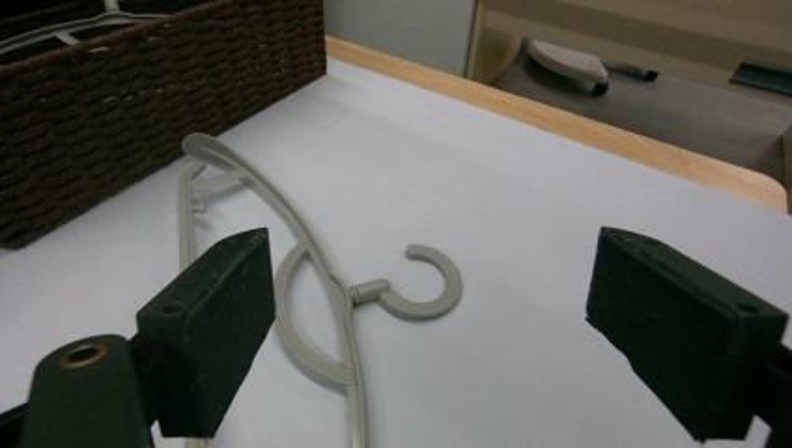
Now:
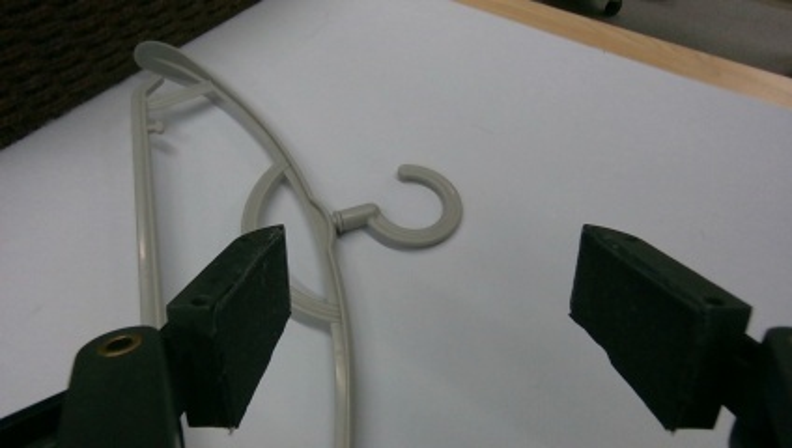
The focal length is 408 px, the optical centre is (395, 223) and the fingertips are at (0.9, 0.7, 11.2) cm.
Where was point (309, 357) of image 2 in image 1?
[327, 417]
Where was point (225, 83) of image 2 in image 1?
[257, 168]
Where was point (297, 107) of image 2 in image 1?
[319, 191]
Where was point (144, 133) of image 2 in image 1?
[189, 212]
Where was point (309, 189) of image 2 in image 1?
[329, 265]
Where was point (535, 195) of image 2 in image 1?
[527, 272]
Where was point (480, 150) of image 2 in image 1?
[478, 231]
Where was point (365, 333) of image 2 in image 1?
[377, 395]
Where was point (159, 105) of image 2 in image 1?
[202, 188]
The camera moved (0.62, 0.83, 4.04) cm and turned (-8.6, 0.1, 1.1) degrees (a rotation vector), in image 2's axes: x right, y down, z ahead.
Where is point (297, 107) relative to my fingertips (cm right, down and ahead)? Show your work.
In image 1: (319, 191)
Lens distortion: small
With the camera's turn undone = (319, 191) rotated by (8.6, -0.1, -1.1) degrees = (315, 130)
Shift in y = 130 − 107 = 23 px
Pixels from centre = 130 − 223 = -93 px
Depth = (focal length × move down − pixels from centre × move ahead) / shift = (408 × 0.83 − (-93) × 4.04) / 23 = (338.64 − (-375.72)) / 23 = 714.36 / 23 = 31.1 cm
Right of the camera = (x − centre x) × depth / focal length = (297 − 395) × 31.1 / 408 = -7.5 cm
Down from the camera = (y − centre y) × depth / focal length = (107 − 223) × 31.1 / 408 = -8.8 cm
Offset = (right, down, depth) − fingertips = (-7.5, -8.8, 31.1) − (0.9, 0.7, 11.2) = (-8.4, -9.5, 19.9) cm
Between the fingers? no
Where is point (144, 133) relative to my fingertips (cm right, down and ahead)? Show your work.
In image 1: (189, 212)
Lens distortion: small
With the camera's turn undone = (189, 212) rotated by (8.6, -0.1, -1.1) degrees = (184, 154)
Shift in x = 184 − 144 = 40 px
Pixels from centre = 184 − 395 = -211 px
Depth = (focal length × move right − pixels from centre × move ahead) / shift = (408 × 0.62 − (-211) × 4.04) / 40 = (252.96 − (-852.44)) / 40 = 1105.4 / 40 = 27.6 cm
Right of the camera ≈ -17.2 cm
Down from the camera ≈ -6.2 cm
Offset = (right, down, depth) − fingertips = (-17.2, -6.2, 27.6) − (0.9, 0.7, 11.2) = (-18.1, -6.9, 16.4) cm
Between the fingers? no
